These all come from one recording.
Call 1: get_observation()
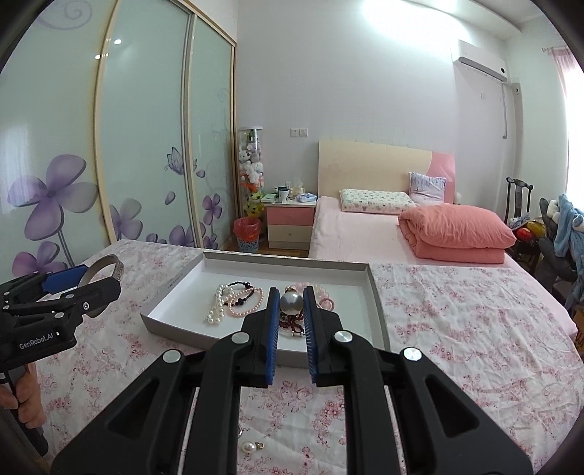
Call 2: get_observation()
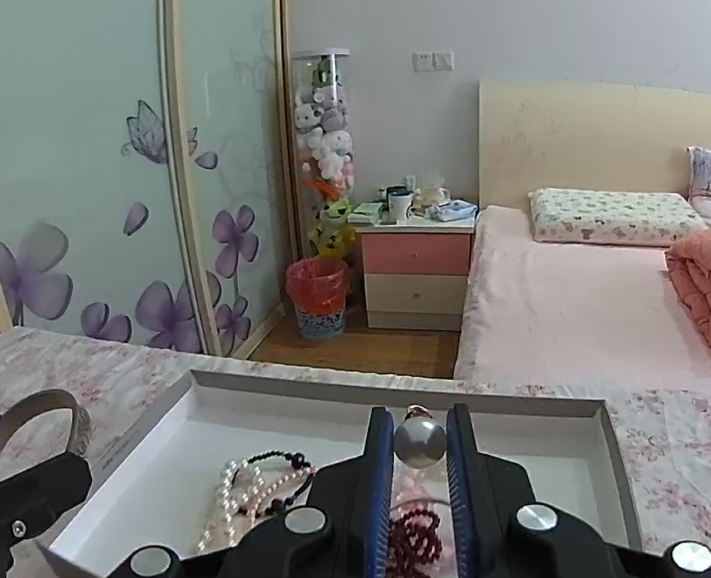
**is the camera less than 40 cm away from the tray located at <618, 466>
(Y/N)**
Y.

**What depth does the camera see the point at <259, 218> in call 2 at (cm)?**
Along the camera's viewing axis, the point at <259, 218> in call 2 is 206.0 cm out.

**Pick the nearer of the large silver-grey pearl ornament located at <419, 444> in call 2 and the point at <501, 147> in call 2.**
For the large silver-grey pearl ornament located at <419, 444> in call 2 versus the point at <501, 147> in call 2, closer to the camera is the large silver-grey pearl ornament located at <419, 444> in call 2.

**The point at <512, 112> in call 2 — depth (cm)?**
The camera is separated from the point at <512, 112> in call 2 by 192.0 cm.

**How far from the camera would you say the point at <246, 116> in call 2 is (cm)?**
The z-distance from the camera to the point at <246, 116> in call 2 is 191.0 cm.

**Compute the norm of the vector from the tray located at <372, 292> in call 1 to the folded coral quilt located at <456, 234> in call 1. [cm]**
The 3D distance between the tray located at <372, 292> in call 1 and the folded coral quilt located at <456, 234> in call 1 comes to 94.9 cm.

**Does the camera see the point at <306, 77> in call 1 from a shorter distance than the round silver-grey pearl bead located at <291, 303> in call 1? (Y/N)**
N.

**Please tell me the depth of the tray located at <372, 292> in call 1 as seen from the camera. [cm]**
The tray located at <372, 292> in call 1 has a depth from the camera of 32.5 cm.

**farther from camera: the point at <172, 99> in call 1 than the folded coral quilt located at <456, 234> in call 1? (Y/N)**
Y.

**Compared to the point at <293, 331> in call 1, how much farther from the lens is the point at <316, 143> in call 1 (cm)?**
The camera's distance to the point at <316, 143> in call 1 is greater than its distance to the point at <293, 331> in call 1 by 179.0 cm.

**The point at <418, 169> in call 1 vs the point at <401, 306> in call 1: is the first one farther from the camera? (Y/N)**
Y.

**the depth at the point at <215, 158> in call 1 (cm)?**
Relative to the camera, the point at <215, 158> in call 1 sits at a depth of 183.5 cm.

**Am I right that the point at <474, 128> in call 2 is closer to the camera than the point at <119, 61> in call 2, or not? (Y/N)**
N.

